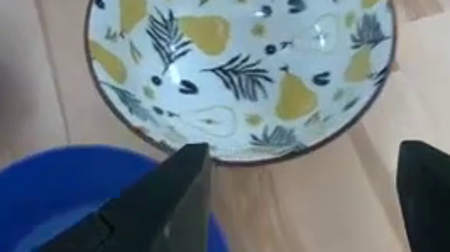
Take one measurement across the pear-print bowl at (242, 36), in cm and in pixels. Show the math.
True size ≈ 12.4 cm
Edges: (86, 29), (394, 41)
Size in the image = √((394 − 86)² + (41 − 29)²) = 308 px
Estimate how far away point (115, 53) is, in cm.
22.8
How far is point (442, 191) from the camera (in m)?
0.09
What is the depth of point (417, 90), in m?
0.29
